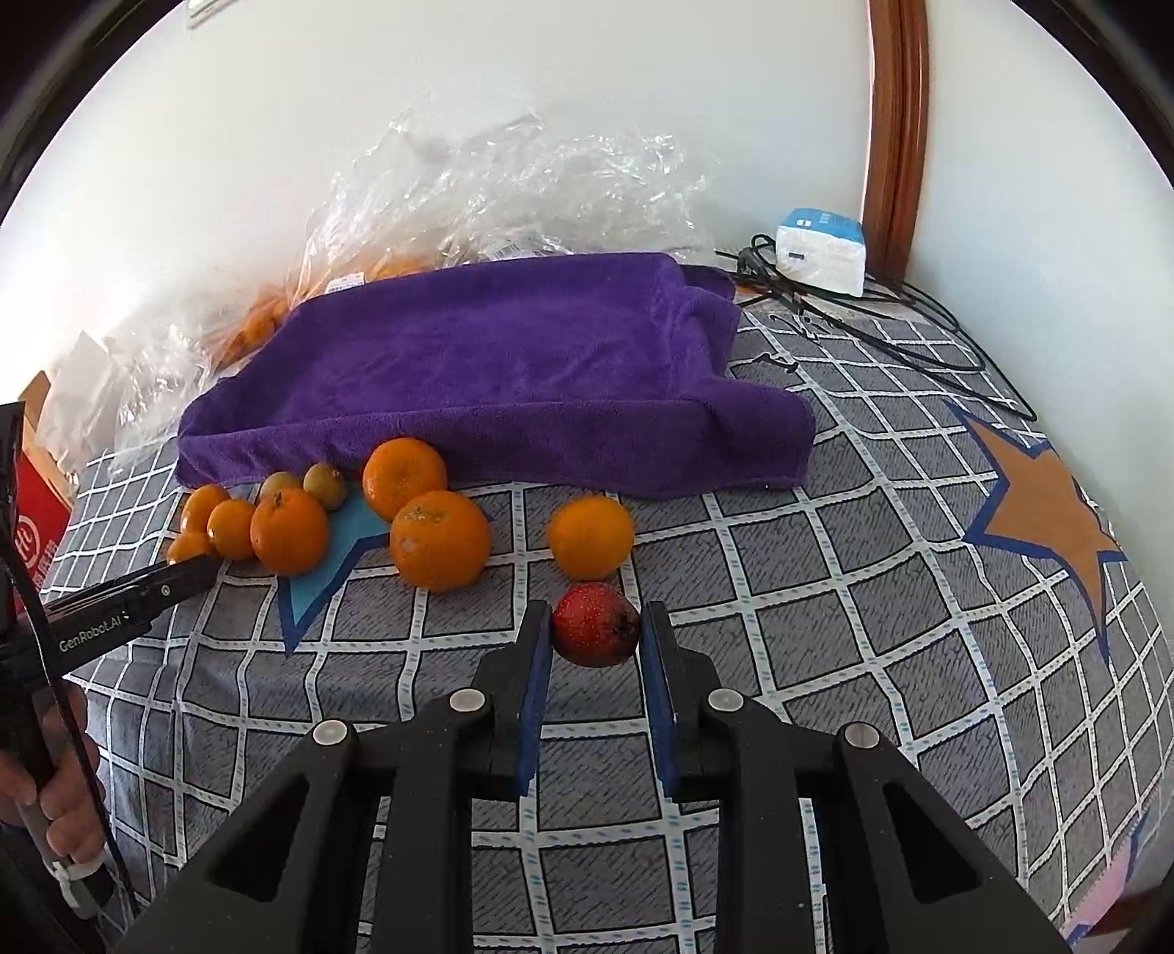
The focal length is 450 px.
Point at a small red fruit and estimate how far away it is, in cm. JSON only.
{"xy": [594, 632], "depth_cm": 10.6}
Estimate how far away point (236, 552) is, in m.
0.177
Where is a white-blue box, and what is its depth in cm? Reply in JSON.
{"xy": [821, 249], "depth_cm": 33.1}
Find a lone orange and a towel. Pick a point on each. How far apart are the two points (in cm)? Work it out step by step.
Lone orange: pixel (591, 535), depth ≈ 16.4 cm
Towel: pixel (499, 366), depth ≈ 27.2 cm
Difference in the image plane ≈ 11.3 cm
Depth difference = 27.2 − 16.4 = 10.8 cm
Distance = √(difference in the image plane² + depth difference²) = √(11.3² + 10.8²) = 15.6 cm
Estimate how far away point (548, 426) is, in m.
0.192
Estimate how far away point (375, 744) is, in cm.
6.4
